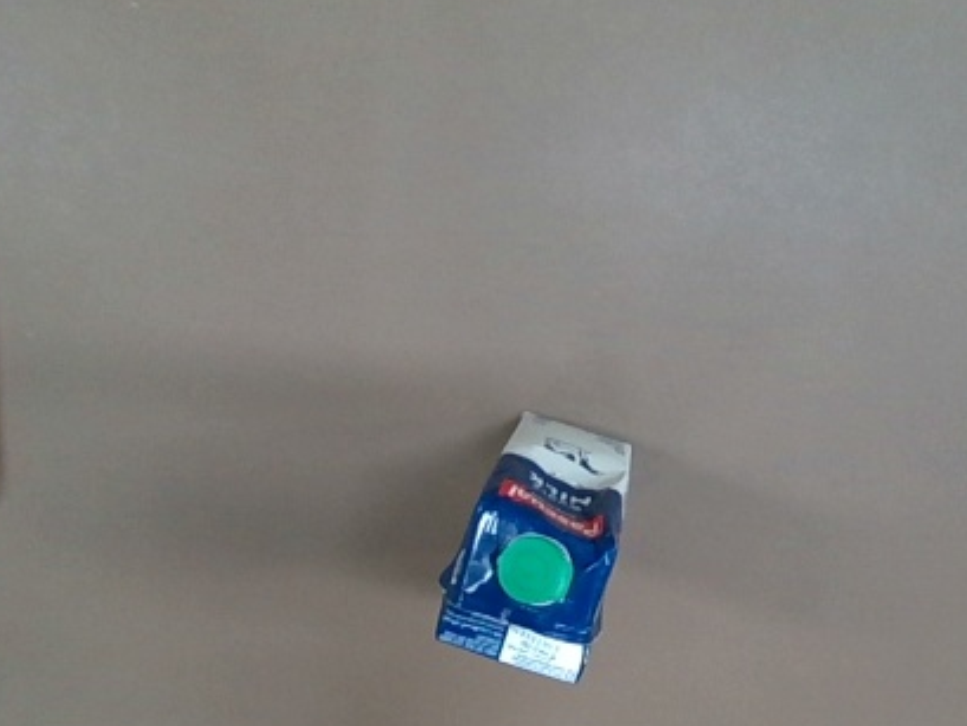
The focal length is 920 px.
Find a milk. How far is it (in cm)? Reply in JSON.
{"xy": [537, 573], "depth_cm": 41.8}
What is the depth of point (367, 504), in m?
0.63
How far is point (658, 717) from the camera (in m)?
0.66
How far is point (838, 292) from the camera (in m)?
0.57
